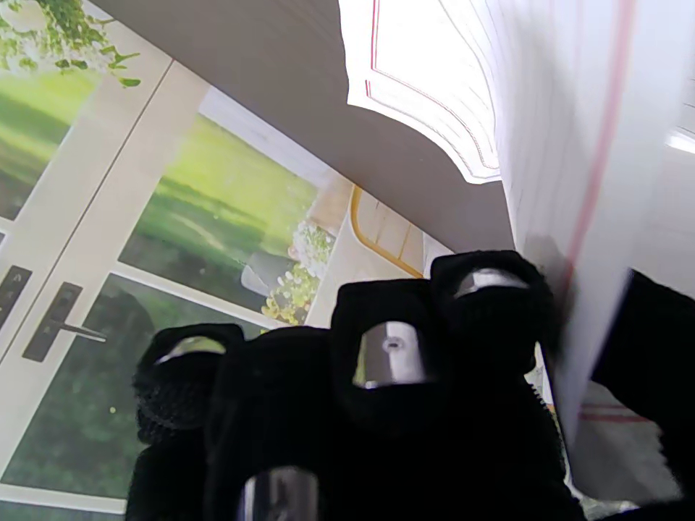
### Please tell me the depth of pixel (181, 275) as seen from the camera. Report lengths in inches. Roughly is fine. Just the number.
17

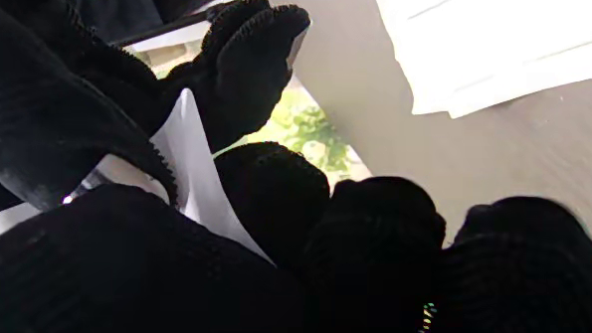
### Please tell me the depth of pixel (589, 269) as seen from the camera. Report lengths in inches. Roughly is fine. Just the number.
3

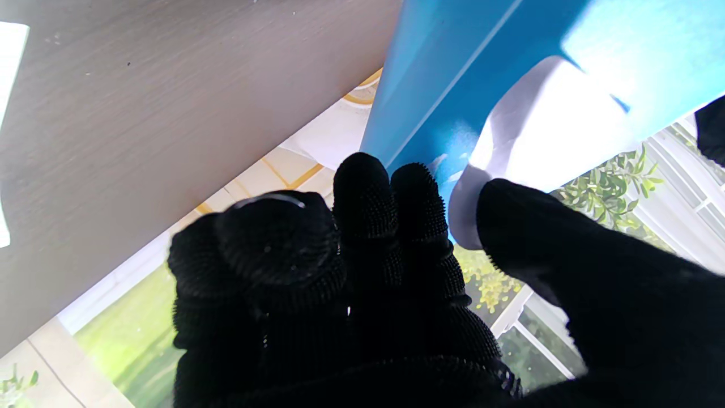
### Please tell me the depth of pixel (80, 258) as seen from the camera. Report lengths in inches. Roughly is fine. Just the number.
13

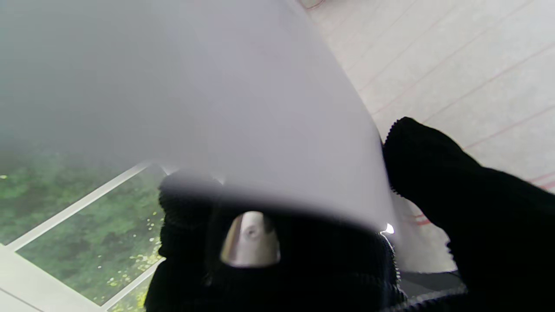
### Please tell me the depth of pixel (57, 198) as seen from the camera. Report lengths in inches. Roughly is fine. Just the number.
13

